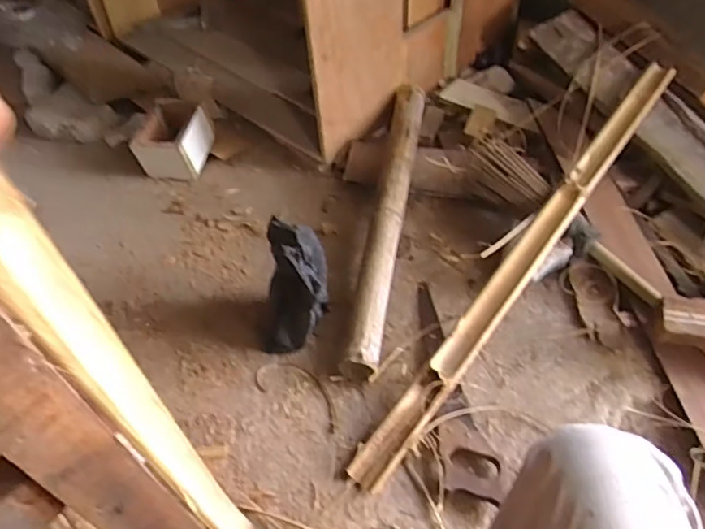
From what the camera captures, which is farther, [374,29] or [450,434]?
[374,29]

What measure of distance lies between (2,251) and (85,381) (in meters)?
0.09

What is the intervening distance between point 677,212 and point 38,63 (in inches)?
64.18

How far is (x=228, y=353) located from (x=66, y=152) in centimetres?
77.1

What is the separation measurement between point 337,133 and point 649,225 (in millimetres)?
663

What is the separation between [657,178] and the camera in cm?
110.6

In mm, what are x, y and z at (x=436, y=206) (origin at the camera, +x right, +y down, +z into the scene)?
(179, -122, 1203)

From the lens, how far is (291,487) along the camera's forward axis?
829 mm

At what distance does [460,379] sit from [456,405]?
0.148 ft

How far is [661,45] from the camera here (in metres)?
1.16

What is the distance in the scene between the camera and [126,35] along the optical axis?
1.65m

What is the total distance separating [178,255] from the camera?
1.15 m

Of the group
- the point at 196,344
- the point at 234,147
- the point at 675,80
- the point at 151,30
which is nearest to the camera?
the point at 196,344

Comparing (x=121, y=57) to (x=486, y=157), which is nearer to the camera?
(x=486, y=157)

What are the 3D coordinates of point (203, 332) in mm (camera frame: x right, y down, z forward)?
(-272, 125, 1028)

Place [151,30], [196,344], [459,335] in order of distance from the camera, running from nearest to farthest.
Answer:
[459,335] → [196,344] → [151,30]

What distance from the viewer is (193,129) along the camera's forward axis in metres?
1.26

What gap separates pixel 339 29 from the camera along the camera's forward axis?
110.5cm

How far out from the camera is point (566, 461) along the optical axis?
1.471ft

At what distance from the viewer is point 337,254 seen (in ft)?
3.68

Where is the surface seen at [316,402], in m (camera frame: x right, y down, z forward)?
(-0.059, 0.225, 0.915)

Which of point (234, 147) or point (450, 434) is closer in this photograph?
point (450, 434)

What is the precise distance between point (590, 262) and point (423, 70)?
626mm
